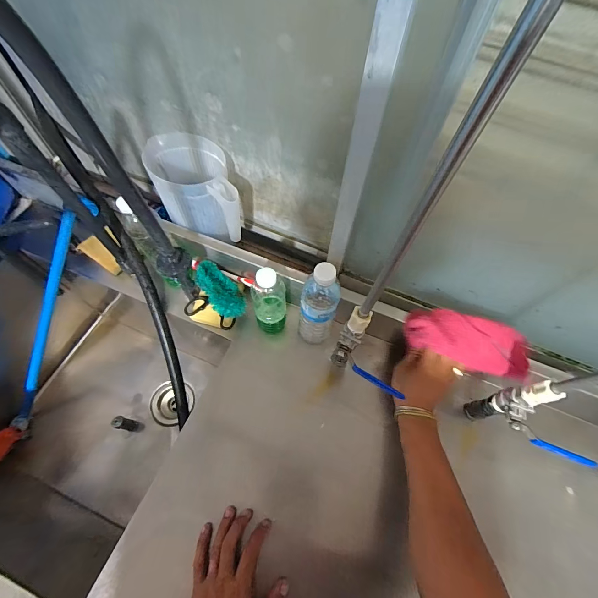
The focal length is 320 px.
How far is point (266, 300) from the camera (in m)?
0.533
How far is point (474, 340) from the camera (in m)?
0.474
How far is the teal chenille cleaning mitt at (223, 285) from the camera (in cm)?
60.0
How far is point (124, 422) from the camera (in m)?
0.814
